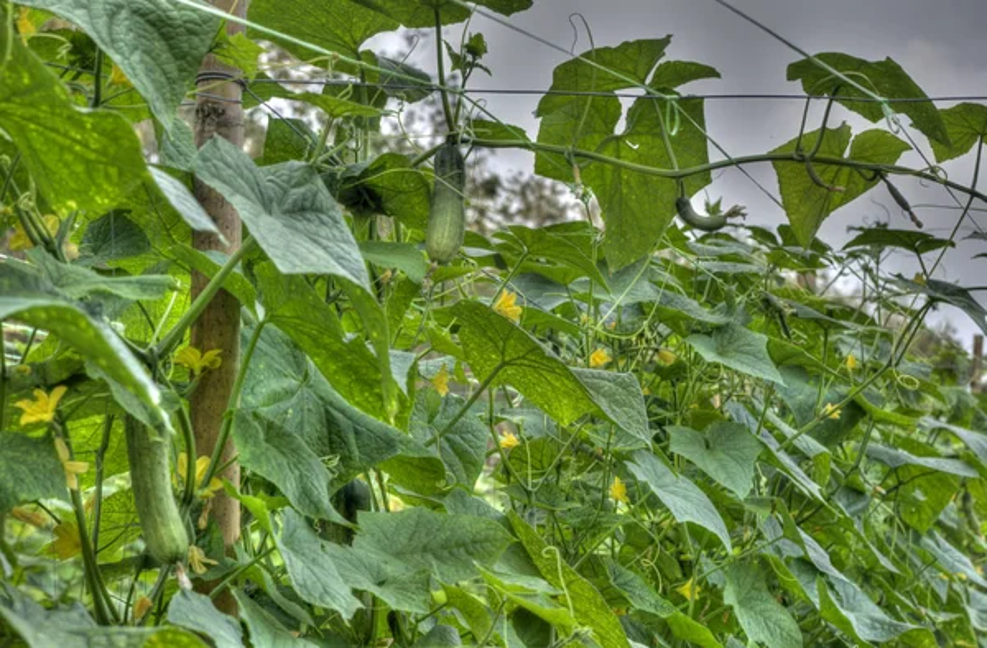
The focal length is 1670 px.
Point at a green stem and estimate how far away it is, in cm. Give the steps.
Location: (89, 551)
Edge pixels: (56, 423), (106, 624)
Size in pixels = sqrt((106 - 56)**2 + (624 - 423)**2) = 207 px
Real size ~ 16.6 cm
Distance = focal length * real size / size in pixels = 1670 * 16.6 / 207 = 133.9 cm
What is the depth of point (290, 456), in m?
1.465
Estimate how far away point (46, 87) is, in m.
1.141
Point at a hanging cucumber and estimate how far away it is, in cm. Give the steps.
Location: (155, 494)
Edge pixels: (132, 416), (171, 563)
Size in pixels = sqrt((171 - 132)**2 + (563 - 416)**2) = 152 px
Real size ~ 11.7 cm
Distance = focal length * real size / size in pixels = 1670 * 11.7 / 152 = 128.5 cm
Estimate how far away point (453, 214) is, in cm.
158.3
